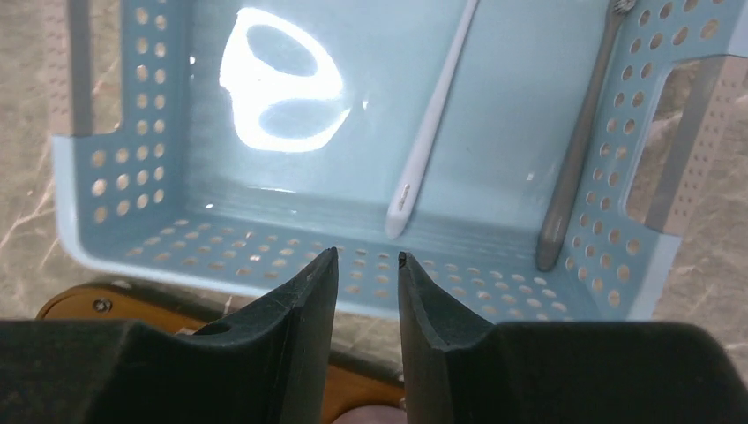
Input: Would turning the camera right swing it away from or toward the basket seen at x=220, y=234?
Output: Away from.
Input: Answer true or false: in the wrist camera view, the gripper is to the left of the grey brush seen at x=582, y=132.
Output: True.
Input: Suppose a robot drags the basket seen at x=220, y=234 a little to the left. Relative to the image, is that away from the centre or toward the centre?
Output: Away from the centre.
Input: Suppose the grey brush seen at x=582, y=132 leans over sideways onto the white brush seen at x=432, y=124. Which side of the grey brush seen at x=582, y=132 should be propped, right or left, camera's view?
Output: Left.
